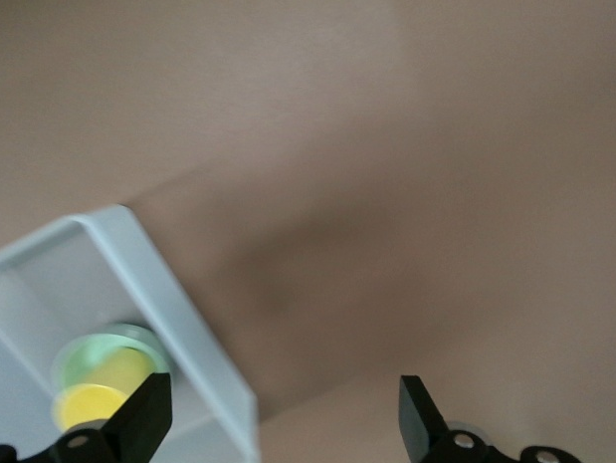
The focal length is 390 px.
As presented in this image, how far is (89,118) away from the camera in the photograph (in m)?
0.401

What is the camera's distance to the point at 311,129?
417mm

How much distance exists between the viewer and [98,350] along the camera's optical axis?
43.2 centimetres

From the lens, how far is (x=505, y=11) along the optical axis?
39.3 centimetres

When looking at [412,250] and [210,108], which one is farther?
[412,250]

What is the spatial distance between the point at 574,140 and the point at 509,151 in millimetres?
78

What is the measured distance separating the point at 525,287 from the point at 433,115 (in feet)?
0.835

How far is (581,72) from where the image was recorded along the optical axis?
0.415m

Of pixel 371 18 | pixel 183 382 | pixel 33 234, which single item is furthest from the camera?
pixel 183 382

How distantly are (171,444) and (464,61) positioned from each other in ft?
1.974

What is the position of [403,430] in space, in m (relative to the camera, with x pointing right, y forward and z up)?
(0.035, 0.140, -0.073)

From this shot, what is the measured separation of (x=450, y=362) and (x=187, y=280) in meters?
0.362

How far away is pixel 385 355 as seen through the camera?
0.509 meters

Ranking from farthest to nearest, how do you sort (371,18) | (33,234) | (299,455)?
(299,455), (33,234), (371,18)

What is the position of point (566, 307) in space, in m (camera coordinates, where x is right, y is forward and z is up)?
(0.343, 0.502, -0.100)

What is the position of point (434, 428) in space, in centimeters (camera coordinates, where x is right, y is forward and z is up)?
(3.7, 11.2, -5.8)

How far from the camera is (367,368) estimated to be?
51.3 centimetres

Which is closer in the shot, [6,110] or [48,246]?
[6,110]

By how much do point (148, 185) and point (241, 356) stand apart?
24.2cm

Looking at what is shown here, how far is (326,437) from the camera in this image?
545mm

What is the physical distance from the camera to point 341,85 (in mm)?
406

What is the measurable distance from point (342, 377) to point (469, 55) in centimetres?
41.7
